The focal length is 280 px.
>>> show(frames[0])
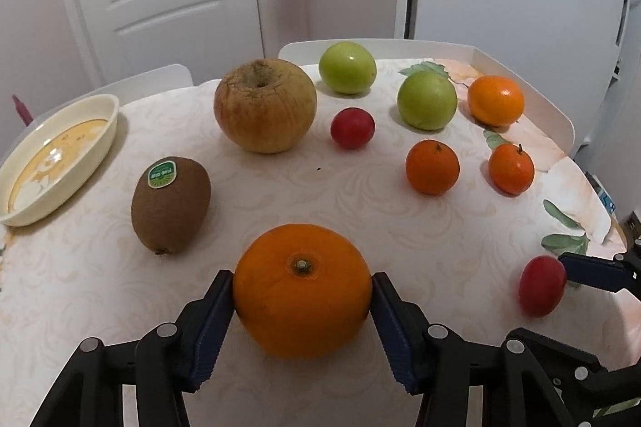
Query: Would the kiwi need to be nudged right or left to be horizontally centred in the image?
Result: Right.
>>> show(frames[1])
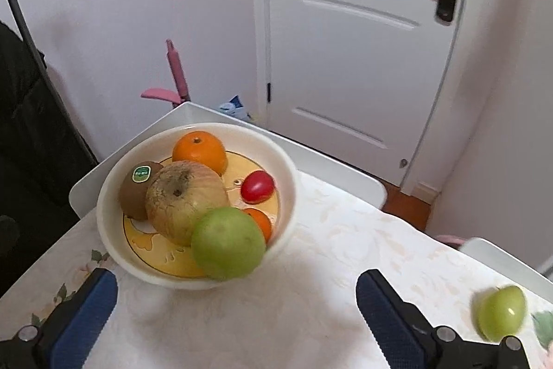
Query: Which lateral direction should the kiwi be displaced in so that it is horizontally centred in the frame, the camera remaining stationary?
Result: Right.
